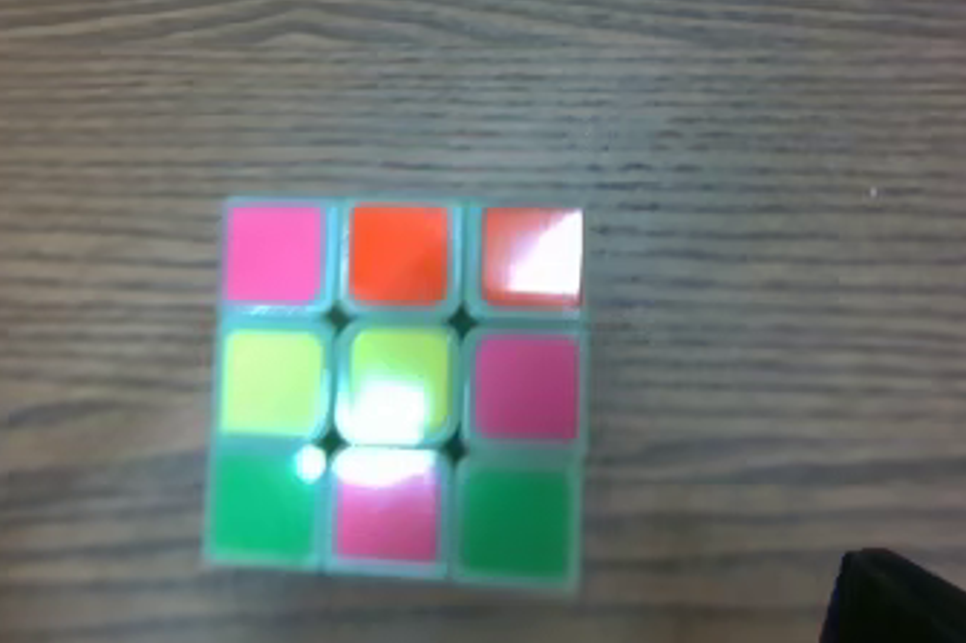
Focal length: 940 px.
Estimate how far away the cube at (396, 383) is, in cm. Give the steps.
True span ≈ 1.8 cm
Edges: (396, 321), (396, 445)
Span in the image = 445 − 321 = 124 px
Distance from the camera = focal length × true span / span in the image = 940 × 1.8 / 124 = 13.6 cm
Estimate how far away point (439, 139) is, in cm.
19.7
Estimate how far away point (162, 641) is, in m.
0.19
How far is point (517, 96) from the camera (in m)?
0.20
